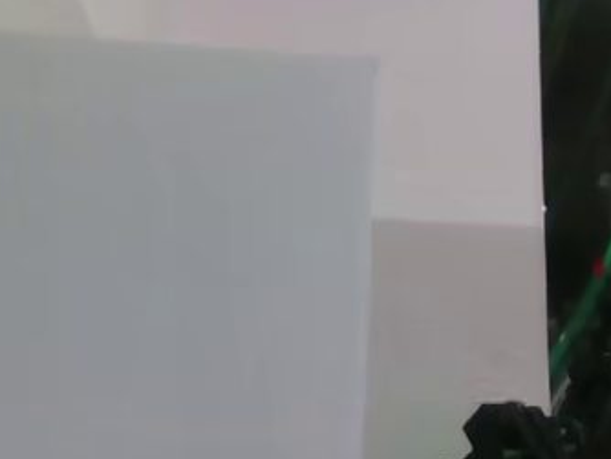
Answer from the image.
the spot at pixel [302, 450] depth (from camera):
0.790 m.
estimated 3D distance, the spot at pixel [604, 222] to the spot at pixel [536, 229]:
3.002 m.
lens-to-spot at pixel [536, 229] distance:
1.881 m.
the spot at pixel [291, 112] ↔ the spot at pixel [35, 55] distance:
0.224 m.
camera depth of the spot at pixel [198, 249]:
0.861 m.
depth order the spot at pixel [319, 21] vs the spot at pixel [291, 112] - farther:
The spot at pixel [319, 21].
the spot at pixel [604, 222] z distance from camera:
4.753 m.
